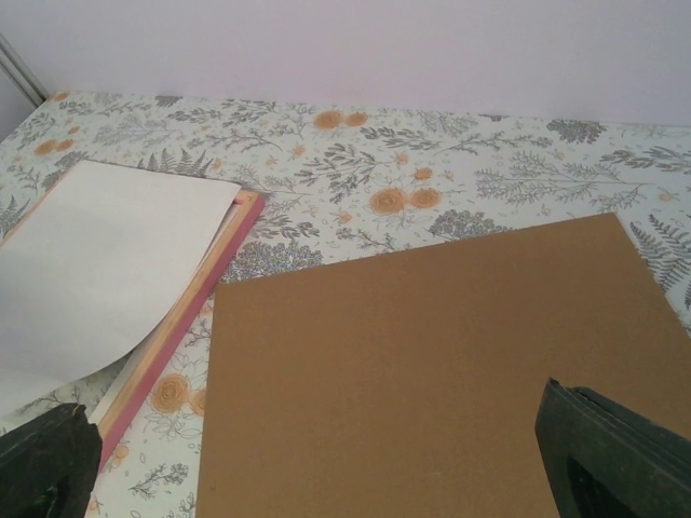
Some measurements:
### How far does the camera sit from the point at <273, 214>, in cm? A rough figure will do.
Approx. 55 centimeters

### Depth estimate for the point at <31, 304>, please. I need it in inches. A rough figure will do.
Approx. 21 inches

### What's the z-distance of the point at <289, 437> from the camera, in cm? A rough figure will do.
Approx. 39 centimeters

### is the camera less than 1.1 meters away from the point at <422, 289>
Yep

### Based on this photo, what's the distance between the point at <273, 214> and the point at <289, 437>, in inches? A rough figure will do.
Approx. 10 inches

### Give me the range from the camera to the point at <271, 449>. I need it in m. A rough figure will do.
Approx. 0.38 meters

